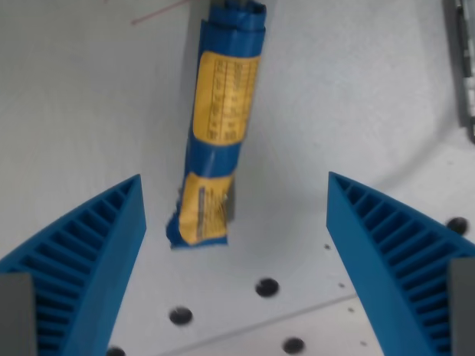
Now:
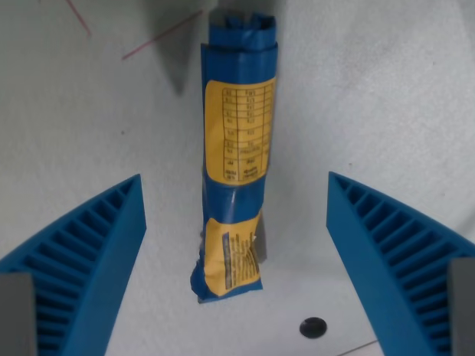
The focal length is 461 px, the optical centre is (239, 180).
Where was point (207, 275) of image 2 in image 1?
[181, 225]
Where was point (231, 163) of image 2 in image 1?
[215, 125]
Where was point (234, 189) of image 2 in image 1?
[214, 148]
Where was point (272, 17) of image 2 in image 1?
[263, 6]
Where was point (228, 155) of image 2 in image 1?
[213, 117]
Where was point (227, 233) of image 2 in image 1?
[203, 187]
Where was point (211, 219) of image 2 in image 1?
[191, 173]
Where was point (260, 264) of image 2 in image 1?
[227, 224]
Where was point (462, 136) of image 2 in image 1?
[409, 131]
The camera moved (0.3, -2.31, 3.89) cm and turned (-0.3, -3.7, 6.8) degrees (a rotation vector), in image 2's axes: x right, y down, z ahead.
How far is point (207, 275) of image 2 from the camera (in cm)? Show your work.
In image 1: (181, 225)
Lens distortion: small
Without the rotation = (181, 225) rotated by (0.3, 3.7, -6.8) degrees = (217, 227)
Shift in y = 227 − 275 = -48 px
Pixels from centre = 227 − 180 = 47 px
Depth = (focal length × move down − pixels from centre × move ahead) ÷ shift = (461 × (-2.31) − 47 × 3.89) ÷ (-48) = (-1064.91 − 182.83) ÷ (-48) = -1247.74 ÷ (-48) = 26.0 cm
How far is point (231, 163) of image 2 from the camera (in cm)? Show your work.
In image 1: (215, 125)
Lens distortion: small
Without the rotation = (215, 125) rotated by (0.3, 3.7, -6.8) degrees = (238, 124)
Shift in y = 124 − 163 = -39 px
Pixels from centre = 124 − 180 = -56 px
Depth = (focal length × move down − pixels from centre × move ahead) ÷ shift = (461 × (-2.31) − (-56) × 3.89) ÷ (-39) = (-1064.91 − (-217.84)) ÷ (-39) = -847.07 ÷ (-39) = 21.7 cm
